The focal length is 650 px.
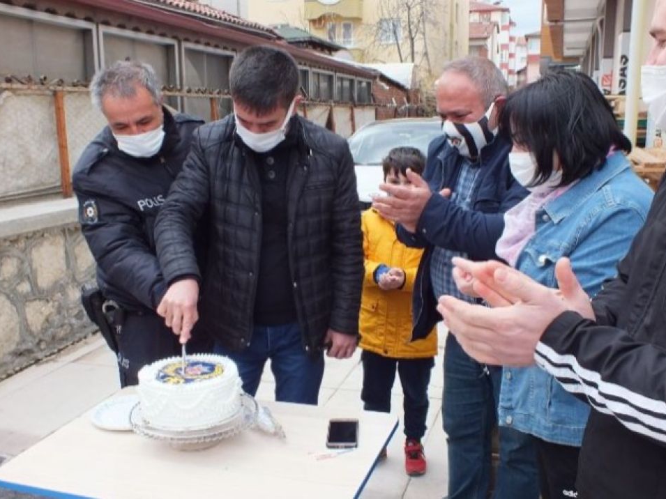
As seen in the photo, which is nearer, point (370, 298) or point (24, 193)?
point (370, 298)

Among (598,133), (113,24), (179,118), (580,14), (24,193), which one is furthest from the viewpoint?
(580,14)

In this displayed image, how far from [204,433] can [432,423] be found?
2.35 meters

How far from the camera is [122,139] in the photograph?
2504mm

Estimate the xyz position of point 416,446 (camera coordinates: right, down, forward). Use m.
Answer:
(0.41, 0.98, 3.25)

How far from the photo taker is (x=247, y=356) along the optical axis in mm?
2559

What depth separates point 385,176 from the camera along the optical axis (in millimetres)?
3076

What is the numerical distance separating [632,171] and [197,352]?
1702 millimetres

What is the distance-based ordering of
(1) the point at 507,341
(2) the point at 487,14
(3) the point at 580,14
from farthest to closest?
(2) the point at 487,14, (3) the point at 580,14, (1) the point at 507,341

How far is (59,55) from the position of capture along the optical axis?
5820 mm

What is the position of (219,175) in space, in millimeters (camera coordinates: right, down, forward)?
(-422, -273, 2404)

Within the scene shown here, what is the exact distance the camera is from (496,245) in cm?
210

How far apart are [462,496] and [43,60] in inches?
198

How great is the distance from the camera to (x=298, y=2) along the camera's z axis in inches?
1353

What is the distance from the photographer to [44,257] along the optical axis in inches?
190

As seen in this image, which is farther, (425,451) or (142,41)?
(142,41)

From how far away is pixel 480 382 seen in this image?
2519mm

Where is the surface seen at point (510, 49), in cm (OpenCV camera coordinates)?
(2079, -2357, 7754)

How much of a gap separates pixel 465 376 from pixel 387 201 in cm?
76

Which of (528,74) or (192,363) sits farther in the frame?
(528,74)

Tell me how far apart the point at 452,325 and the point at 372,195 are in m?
1.39

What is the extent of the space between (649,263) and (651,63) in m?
0.38

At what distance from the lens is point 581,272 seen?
1.75 metres
